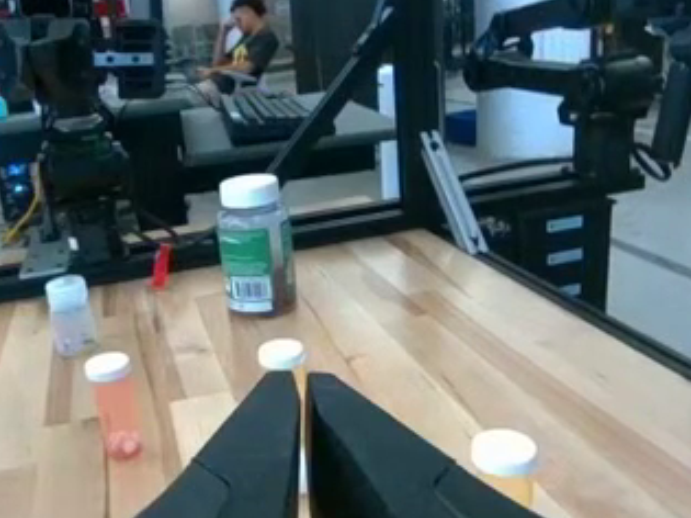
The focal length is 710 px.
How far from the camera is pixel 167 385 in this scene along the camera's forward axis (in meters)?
0.511

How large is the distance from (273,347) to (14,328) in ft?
1.048

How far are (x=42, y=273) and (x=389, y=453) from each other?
2.268 ft

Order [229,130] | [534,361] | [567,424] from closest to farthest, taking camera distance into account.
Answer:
[567,424] < [534,361] < [229,130]

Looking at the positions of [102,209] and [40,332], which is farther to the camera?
[102,209]

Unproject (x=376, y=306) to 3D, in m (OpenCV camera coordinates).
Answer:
(0.023, 0.041, 0.618)

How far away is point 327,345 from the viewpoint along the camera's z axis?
0.554 meters

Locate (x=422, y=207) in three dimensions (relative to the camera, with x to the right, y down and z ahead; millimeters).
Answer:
(81, -57, 819)

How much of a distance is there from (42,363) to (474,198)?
53.7cm

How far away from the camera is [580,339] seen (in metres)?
0.550

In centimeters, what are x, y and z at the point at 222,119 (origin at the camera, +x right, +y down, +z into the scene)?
(-20.9, -23.3, 118.1)

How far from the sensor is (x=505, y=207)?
0.884 m

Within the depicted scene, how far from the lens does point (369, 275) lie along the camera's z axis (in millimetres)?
680

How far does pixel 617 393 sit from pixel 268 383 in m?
0.428

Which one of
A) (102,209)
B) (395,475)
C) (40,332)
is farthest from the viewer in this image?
(102,209)

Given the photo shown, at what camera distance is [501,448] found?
31.7 centimetres

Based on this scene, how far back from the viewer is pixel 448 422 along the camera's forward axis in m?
0.453

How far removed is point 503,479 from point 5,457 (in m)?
0.311

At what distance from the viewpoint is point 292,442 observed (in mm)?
80

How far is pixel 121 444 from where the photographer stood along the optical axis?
1.379 ft

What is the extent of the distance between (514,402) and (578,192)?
506 millimetres

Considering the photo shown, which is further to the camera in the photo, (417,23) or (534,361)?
(417,23)
